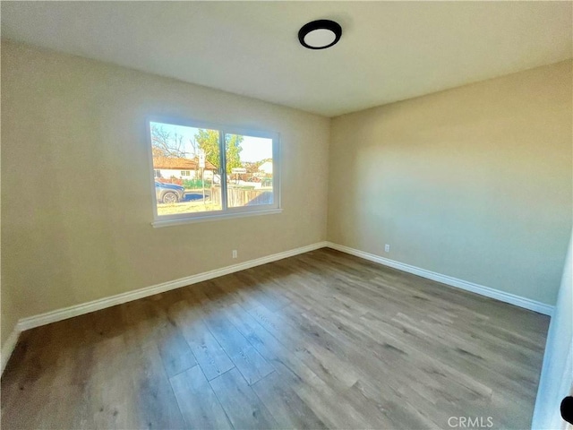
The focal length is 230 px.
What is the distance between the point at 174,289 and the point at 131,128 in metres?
1.90

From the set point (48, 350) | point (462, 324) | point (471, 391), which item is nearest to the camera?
point (471, 391)

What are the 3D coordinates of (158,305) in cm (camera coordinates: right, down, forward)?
(-139, 98, 249)

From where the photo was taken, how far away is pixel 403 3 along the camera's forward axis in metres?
1.45

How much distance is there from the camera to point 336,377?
1.59 metres

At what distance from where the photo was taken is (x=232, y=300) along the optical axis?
2582 mm

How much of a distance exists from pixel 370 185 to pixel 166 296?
3338mm

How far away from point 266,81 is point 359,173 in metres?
2.13

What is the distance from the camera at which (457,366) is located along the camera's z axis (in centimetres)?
168

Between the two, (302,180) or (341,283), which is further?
(302,180)

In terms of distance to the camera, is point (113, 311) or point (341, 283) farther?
point (341, 283)

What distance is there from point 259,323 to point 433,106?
133 inches

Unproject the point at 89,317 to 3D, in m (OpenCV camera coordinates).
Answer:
(-1.96, 1.02, 2.27)

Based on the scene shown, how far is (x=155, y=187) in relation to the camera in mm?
2617

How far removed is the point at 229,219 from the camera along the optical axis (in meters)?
3.25

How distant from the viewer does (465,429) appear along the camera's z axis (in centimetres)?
127

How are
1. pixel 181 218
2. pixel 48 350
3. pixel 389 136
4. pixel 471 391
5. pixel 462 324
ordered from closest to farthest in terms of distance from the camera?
pixel 471 391 < pixel 48 350 < pixel 462 324 < pixel 181 218 < pixel 389 136

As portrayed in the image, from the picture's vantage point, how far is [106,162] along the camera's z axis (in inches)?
90.4

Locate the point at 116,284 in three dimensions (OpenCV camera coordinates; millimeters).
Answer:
(-1848, 756, 2480)

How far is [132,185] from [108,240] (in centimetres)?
62

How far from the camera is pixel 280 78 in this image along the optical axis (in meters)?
2.56

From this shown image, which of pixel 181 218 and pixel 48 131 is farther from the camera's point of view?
pixel 181 218

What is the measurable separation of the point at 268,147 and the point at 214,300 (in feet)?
7.60
